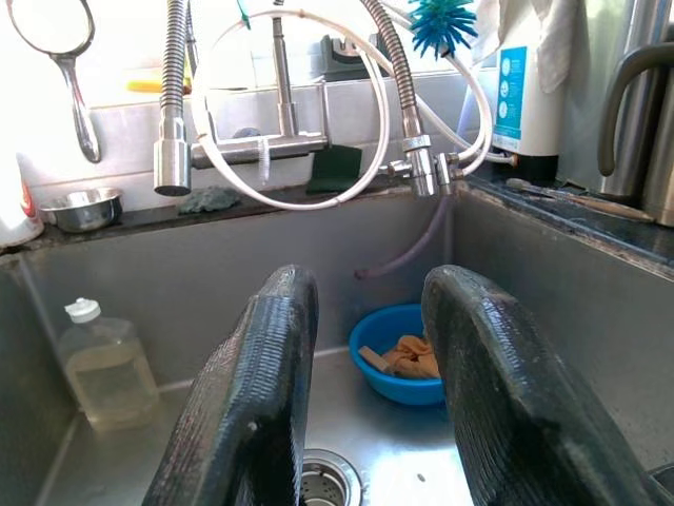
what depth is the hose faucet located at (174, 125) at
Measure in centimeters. Depth: 28.2 centimeters.
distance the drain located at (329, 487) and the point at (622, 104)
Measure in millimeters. They're about 457 millimeters apart.
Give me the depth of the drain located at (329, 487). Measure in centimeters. About 42.0 centimeters from the camera.
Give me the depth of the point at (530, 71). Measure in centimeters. Around 46.1 centimeters.
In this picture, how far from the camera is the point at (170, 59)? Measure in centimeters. Roughly 29.2 centimeters from the viewpoint.
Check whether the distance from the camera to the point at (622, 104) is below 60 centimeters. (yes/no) Yes
